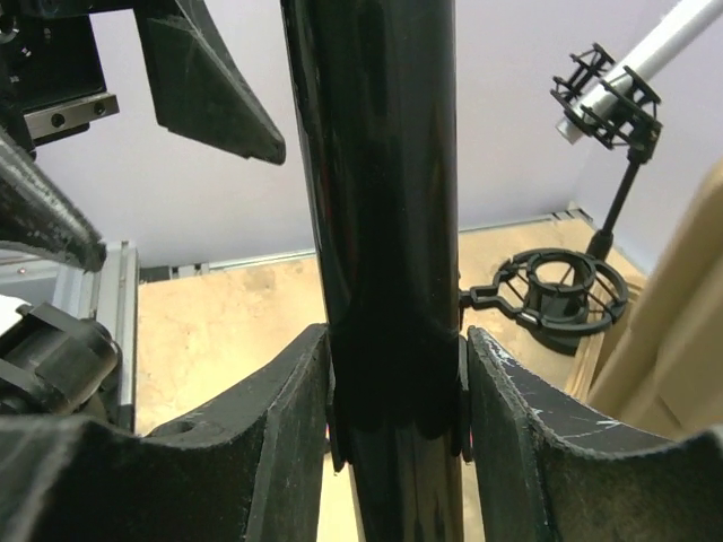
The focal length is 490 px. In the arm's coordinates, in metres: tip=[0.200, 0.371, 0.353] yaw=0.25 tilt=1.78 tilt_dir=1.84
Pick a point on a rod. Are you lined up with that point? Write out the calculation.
Rod: pixel (369, 45)
Where the gripper would land if lowered vertically: (398, 364)
Offset right in the picture ≈ -0.013 m
Offset up in the picture ≈ -0.012 m, after correcting for the viewing angle (in raw pixels, the point is above the landing spot)
Picture right, in the arm's axes = (cos(yaw), sin(yaw)) = (cos(0.25), sin(0.25)) = (0.969, 0.247)
Picture up, in the arm's axes = (-sin(yaw), cos(yaw)) = (-0.247, 0.969)
Move = offset right · picture right + offset up · picture up = -0.013 · (0.969, 0.247) + (-0.012) · (-0.247, 0.969) = (-0.010, -0.015) m
Goal = tip + move = (0.200, 0.371) + (-0.010, -0.015) = (0.190, 0.356) m
Distance to move = √((-0.010)² + (-0.015)²) = 0.018 m
Lined up (within 0.02 m)? 0.018 < 0.02, so yes
